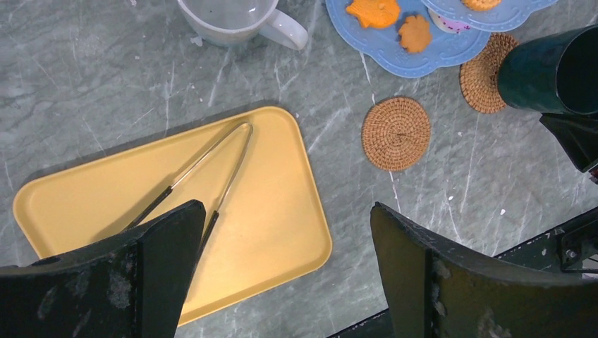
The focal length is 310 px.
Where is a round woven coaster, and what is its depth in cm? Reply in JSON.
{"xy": [395, 130], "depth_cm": 39.6}
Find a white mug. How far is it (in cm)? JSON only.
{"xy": [227, 21], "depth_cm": 32.6}
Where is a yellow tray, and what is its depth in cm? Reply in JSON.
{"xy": [77, 204], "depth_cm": 32.6}
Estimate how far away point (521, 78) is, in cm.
35.5
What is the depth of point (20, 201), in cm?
30.7
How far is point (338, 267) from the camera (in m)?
0.428
